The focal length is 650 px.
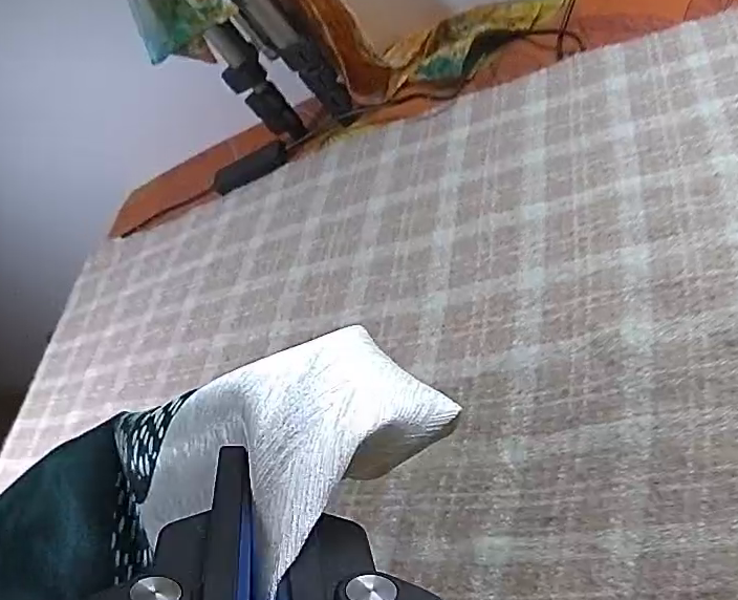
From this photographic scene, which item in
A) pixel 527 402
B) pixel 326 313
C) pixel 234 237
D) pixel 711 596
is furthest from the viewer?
pixel 234 237

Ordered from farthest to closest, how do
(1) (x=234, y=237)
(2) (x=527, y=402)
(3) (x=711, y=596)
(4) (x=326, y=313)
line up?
1. (1) (x=234, y=237)
2. (4) (x=326, y=313)
3. (2) (x=527, y=402)
4. (3) (x=711, y=596)

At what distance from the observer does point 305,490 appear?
9.9cm

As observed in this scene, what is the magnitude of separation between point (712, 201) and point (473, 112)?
15.6 centimetres

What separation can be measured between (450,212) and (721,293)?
146mm

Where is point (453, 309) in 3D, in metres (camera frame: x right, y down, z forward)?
(0.038, 0.004, 0.290)

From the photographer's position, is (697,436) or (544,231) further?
(544,231)

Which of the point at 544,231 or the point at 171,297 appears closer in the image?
the point at 544,231

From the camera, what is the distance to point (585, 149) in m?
0.29

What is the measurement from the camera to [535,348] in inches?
10.06

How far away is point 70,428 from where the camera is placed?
1.356ft

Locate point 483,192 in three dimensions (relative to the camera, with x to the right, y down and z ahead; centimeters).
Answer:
(5.8, -5.3, 31.7)

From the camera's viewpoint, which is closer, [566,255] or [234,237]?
[566,255]

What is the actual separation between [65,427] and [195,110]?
28.2cm

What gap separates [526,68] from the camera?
35.2 centimetres

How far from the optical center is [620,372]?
0.23 metres

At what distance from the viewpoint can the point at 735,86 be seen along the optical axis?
10.18 inches

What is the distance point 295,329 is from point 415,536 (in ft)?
0.46

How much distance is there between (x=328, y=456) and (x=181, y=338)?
315 millimetres

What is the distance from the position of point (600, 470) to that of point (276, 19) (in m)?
0.31

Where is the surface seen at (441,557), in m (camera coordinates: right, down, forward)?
(0.030, 0.096, 0.229)

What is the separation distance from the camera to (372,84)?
410 mm

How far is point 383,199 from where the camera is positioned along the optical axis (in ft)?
1.18
